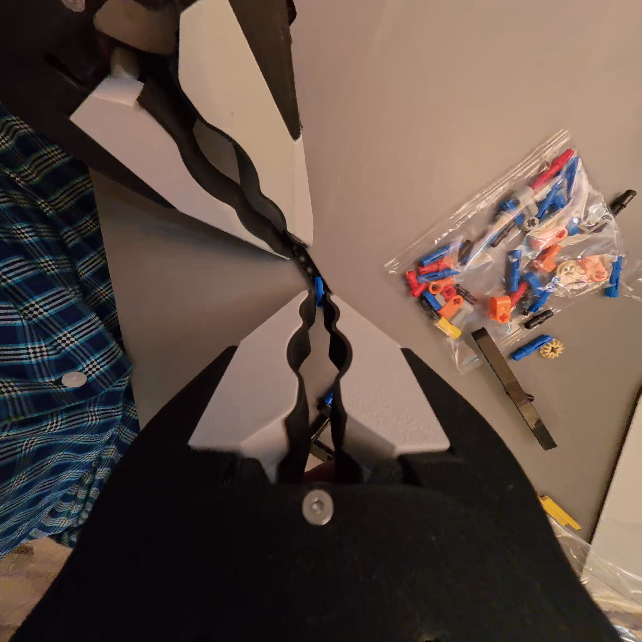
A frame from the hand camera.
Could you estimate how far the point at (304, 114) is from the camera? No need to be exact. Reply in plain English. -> The camera is separated from the point at (304, 114) by 15 centimetres.
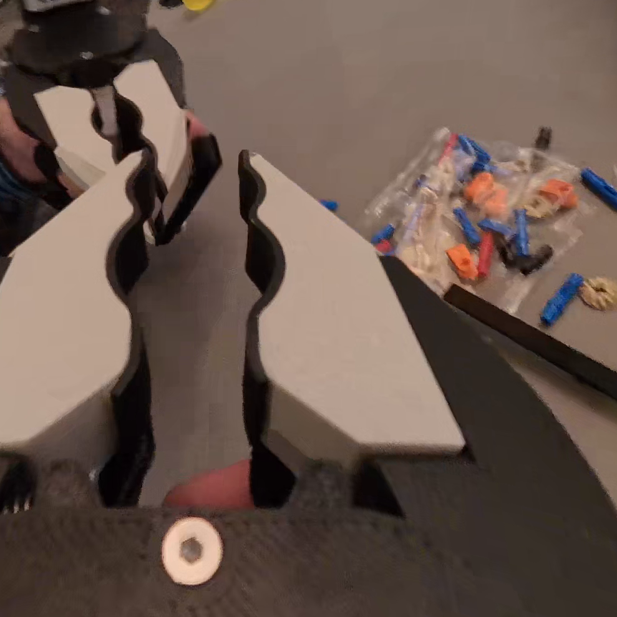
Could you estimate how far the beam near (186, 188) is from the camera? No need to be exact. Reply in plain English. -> The camera is separated from the beam near (186, 188) by 21 centimetres.
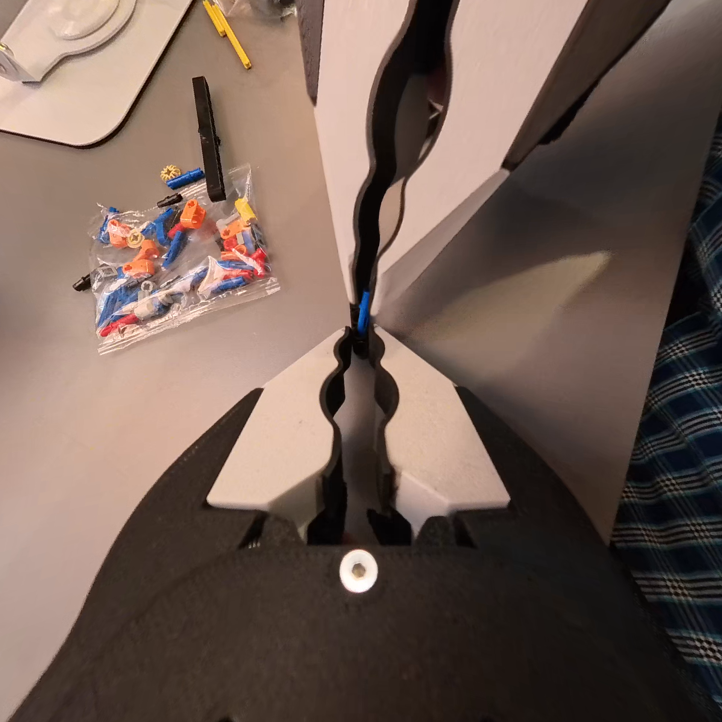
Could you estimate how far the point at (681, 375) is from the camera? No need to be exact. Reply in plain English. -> The camera is separated from the point at (681, 375) by 15 centimetres.
